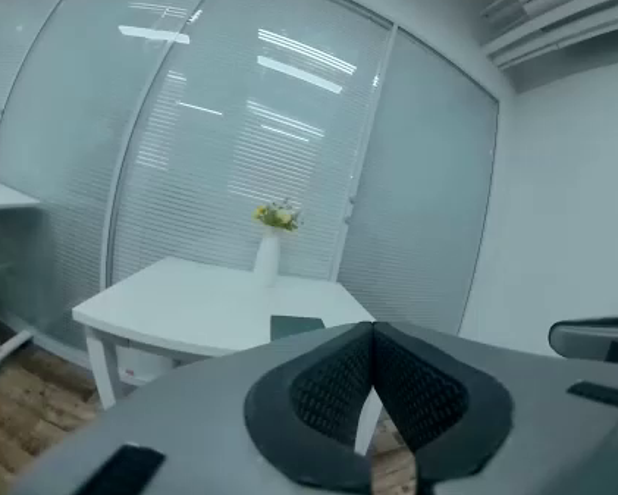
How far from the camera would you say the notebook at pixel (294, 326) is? about 564 mm
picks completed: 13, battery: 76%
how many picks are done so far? 13 picks are done.
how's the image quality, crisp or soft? It's a bit soft, with a cool bluish-green tint.
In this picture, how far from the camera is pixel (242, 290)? about 784 mm
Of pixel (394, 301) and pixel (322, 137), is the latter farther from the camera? no
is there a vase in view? Yes, a white one.
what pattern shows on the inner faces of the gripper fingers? They have a dark, grid-like texture.
